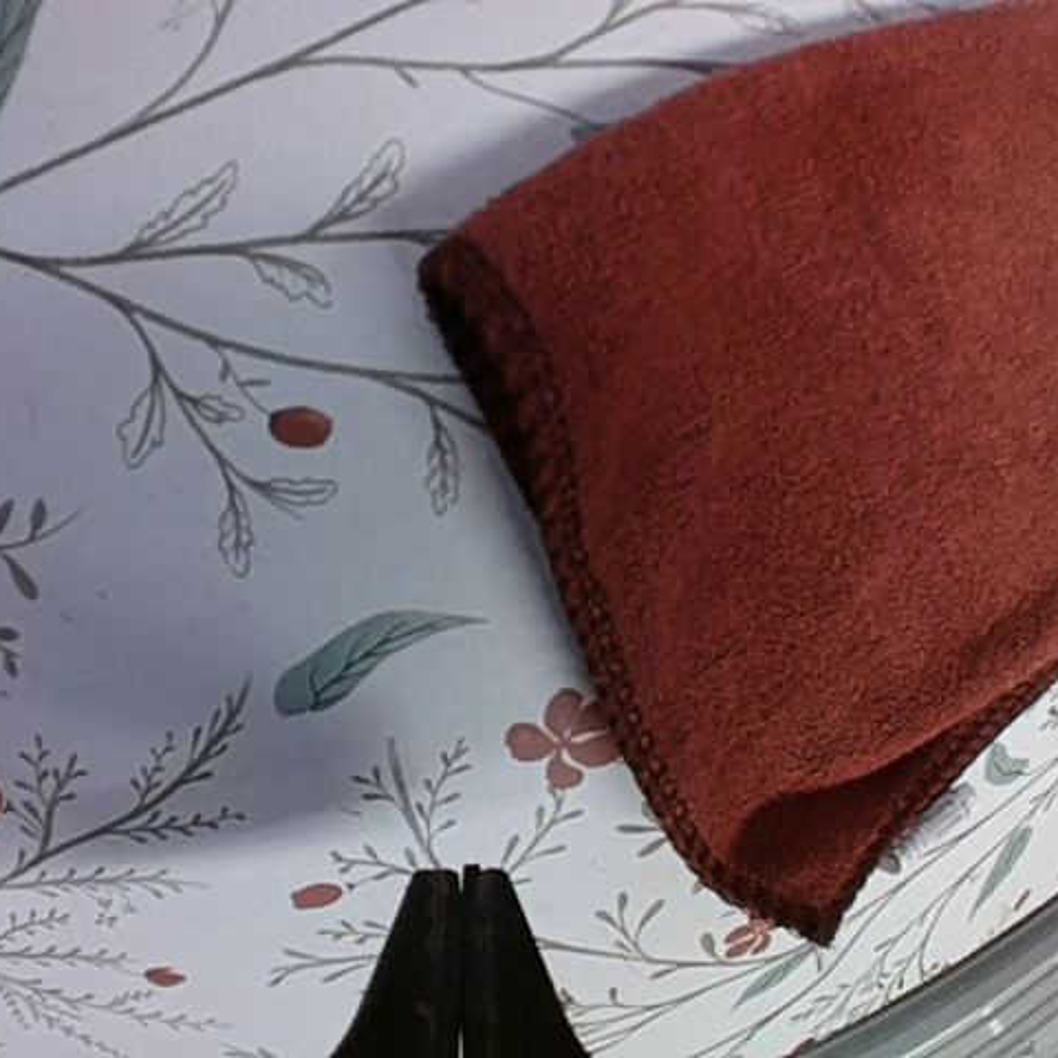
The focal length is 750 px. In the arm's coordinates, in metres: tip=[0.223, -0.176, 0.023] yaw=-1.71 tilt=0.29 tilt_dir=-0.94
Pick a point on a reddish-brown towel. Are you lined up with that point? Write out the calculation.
Reddish-brown towel: pixel (810, 351)
Spot straight below the gripper: (432, 811)
Offset right in the picture ≈ 0.056 m
Offset up in the picture ≈ 0.073 m
Picture right, in the arm's axes = (cos(yaw), sin(yaw)) = (cos(-1.71), sin(-1.71)) = (-0.139, -0.990)
Picture up, in the arm's axes = (-sin(yaw), cos(yaw)) = (0.990, -0.139)
Move = offset right × picture right + offset up × picture up = 0.056 × (-0.139, -0.990) + 0.073 × (0.990, -0.139) = (0.064, -0.066) m
Goal = tip + move = (0.223, -0.176) + (0.064, -0.066) = (0.287, -0.242) m
Length of the move = √(0.064² + (-0.066)²) = 0.092 m
Lined up (within 0.02 m)? 0.092 ≥ 0.02, so no
